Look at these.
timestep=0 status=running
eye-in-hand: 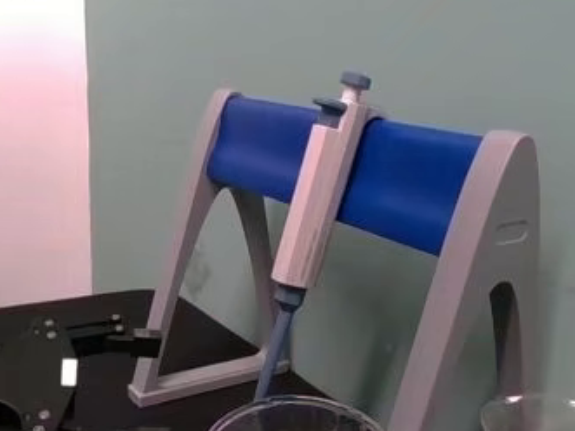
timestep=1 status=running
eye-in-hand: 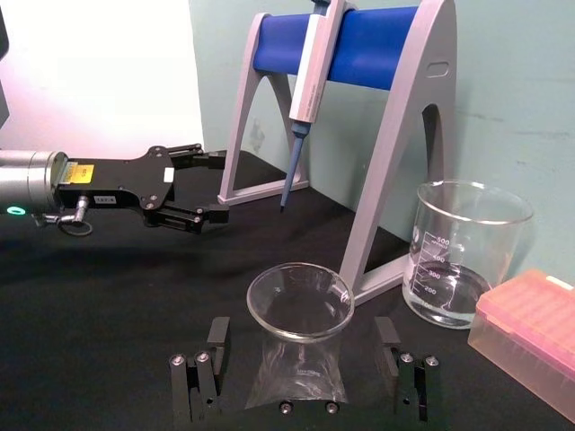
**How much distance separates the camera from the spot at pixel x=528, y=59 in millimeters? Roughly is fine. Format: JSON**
{"result_mm": 306}

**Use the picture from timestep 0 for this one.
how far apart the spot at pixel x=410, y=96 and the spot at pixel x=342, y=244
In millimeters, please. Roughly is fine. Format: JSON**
{"result_mm": 148}

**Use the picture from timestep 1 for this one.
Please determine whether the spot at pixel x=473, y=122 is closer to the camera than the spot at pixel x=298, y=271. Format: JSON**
{"result": false}

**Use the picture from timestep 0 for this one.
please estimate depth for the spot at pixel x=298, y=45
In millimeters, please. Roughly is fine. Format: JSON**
{"result_mm": 646}

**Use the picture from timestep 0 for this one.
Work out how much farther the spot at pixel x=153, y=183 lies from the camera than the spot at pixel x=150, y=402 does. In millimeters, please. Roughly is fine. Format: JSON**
{"result_mm": 324}

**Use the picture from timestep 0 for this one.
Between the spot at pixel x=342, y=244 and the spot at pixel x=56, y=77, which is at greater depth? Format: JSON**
{"result": "spot at pixel x=56, y=77"}

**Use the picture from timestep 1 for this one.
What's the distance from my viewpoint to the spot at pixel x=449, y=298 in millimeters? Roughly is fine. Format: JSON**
{"result_mm": 319}

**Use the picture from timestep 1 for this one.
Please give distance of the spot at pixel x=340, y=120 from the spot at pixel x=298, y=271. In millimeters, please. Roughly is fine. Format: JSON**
{"result_mm": 419}

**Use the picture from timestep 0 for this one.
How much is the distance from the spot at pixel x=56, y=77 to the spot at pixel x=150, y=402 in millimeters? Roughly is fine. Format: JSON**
{"result_mm": 621}

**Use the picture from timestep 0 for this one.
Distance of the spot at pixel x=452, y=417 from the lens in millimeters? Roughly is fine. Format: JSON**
{"result_mm": 521}

